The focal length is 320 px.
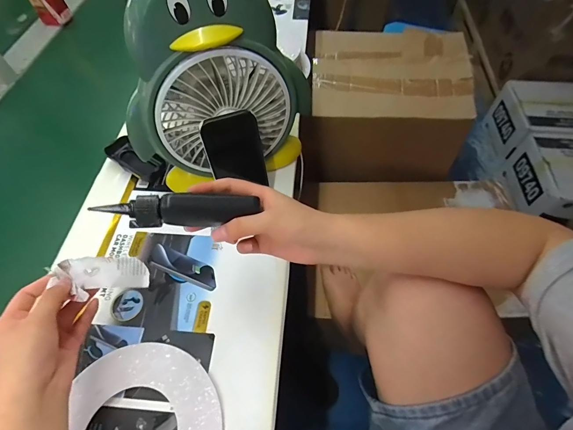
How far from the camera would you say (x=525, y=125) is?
1.373 m

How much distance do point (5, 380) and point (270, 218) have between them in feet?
0.816

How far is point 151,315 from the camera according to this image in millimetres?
425

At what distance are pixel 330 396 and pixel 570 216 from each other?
3.474ft

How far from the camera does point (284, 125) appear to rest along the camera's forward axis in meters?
0.489

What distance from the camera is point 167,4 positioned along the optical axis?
1.106 feet

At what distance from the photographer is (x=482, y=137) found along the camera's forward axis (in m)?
1.608

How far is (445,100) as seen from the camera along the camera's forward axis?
813mm

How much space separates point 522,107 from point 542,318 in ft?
4.974

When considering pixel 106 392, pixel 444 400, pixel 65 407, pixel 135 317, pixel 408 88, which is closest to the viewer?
pixel 65 407

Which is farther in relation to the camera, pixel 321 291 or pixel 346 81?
pixel 346 81

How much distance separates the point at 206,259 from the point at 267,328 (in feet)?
0.435

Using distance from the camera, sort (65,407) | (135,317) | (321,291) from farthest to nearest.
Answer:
1. (321,291)
2. (135,317)
3. (65,407)

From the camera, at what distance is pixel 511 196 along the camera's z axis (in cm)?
137.0

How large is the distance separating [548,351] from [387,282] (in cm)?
15.3

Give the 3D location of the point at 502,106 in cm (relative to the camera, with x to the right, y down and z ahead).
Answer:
(103.8, -52.4, 154.2)

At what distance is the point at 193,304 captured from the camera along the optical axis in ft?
1.412

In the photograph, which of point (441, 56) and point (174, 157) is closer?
point (174, 157)

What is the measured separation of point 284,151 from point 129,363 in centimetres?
37.6

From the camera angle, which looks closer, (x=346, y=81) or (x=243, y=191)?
(x=243, y=191)

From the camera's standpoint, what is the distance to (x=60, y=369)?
28.8 cm

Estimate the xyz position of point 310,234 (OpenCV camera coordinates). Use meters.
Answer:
(0.023, 0.019, 0.314)

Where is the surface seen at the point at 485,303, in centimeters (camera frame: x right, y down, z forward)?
(20.6, 9.2, 33.2)
